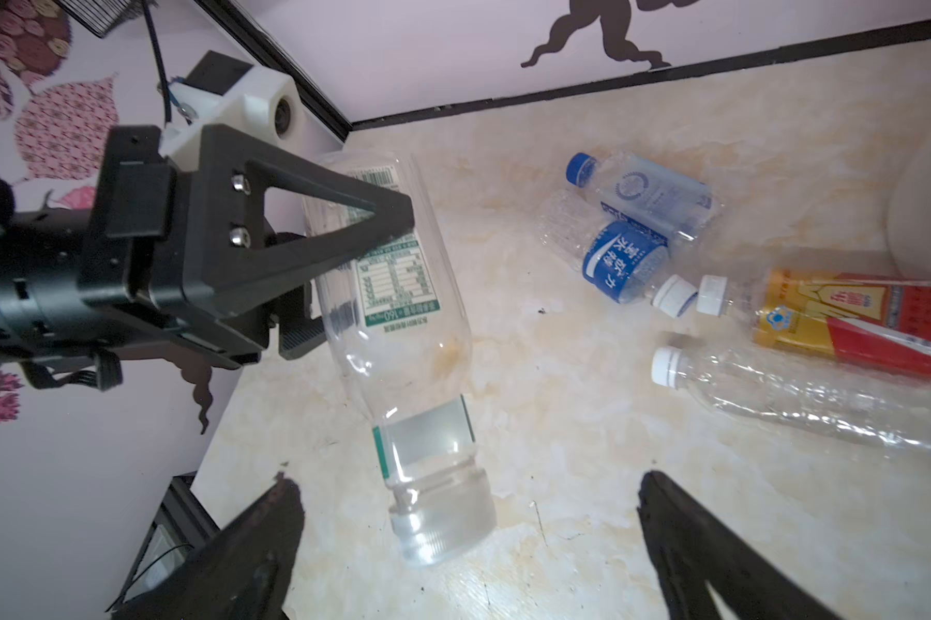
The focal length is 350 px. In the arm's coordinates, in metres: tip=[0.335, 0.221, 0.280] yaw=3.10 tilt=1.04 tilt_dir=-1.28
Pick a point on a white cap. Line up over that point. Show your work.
White cap: pixel (675, 295)
Where the gripper would land: (615, 488)
Offset right in the picture ≈ 0.081 m
Offset up in the picture ≈ 0.132 m
Picture right, in the arm's axes = (cos(yaw), sin(yaw)) = (cos(3.10), sin(3.10)) = (-0.999, 0.042)
Picture up, in the arm's axes = (-sin(yaw), cos(yaw)) = (-0.042, -0.999)
Move = offset right × picture right + offset up × picture up = 0.081 × (-0.999, 0.042) + 0.132 × (-0.042, -0.999) = (-0.086, -0.128) m
New position = tip + move = (0.335, 0.221) + (-0.086, -0.128) = (0.249, 0.093) m
Length of the move = √((-0.086)² + (-0.128)²) = 0.154 m
Lined up already (within 0.02 m)? 0.154 ≥ 0.02, so no
